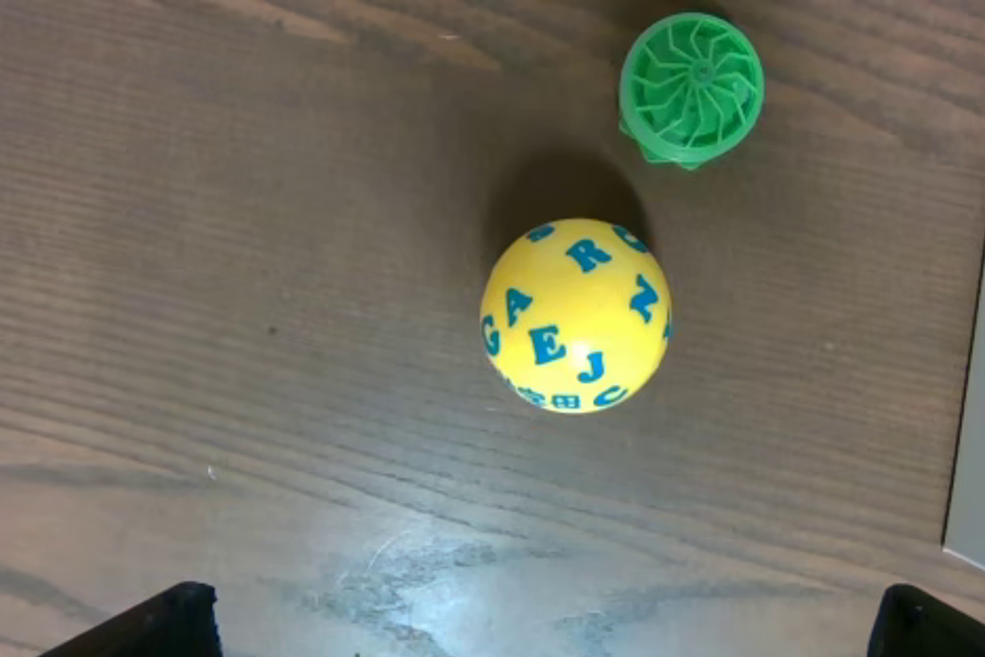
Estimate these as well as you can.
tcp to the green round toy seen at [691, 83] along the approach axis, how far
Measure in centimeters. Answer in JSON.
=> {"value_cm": 19.3}
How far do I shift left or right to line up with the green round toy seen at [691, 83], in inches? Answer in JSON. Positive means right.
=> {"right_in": 2.2}
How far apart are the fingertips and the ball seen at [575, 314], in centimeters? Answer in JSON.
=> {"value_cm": 12.5}
